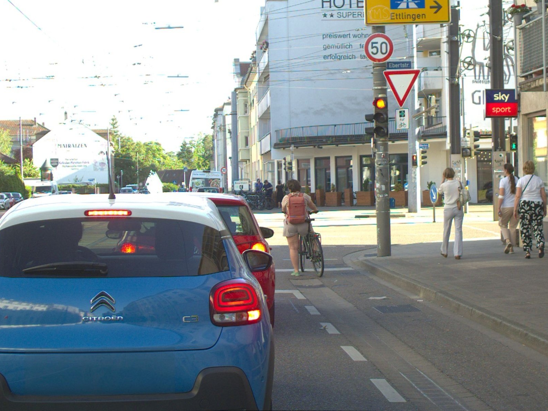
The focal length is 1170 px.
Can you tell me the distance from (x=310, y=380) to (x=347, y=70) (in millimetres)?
65633

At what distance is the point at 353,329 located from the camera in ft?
41.4

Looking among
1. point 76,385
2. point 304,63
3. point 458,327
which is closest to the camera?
point 76,385

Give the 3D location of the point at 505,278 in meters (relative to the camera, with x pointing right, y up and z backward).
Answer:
(3.23, -1.02, -16.37)

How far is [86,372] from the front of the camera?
5.57 meters

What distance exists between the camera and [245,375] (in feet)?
18.6

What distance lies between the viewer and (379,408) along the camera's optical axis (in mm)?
8140

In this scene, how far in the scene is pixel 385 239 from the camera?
1181 inches

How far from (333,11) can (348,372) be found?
6561 centimetres

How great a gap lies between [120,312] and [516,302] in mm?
8708

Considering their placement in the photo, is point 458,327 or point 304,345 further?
point 458,327

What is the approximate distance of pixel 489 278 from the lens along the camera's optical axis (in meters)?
16.5

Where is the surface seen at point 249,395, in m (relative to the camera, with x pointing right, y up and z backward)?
(-0.12, -0.91, -5.64)

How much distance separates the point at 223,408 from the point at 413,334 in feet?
22.0

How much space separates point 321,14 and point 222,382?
6948 centimetres

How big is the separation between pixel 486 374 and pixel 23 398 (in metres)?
4.88

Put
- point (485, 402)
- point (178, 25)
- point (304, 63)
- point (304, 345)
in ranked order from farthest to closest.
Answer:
point (304, 63)
point (178, 25)
point (304, 345)
point (485, 402)

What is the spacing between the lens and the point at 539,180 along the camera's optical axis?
19.7 m

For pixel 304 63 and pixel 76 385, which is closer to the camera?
pixel 76 385

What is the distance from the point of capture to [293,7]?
243 feet

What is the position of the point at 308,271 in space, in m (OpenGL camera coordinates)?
(0.59, -1.13, -20.40)

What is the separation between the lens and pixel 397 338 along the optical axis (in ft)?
39.3

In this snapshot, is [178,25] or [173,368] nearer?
[173,368]
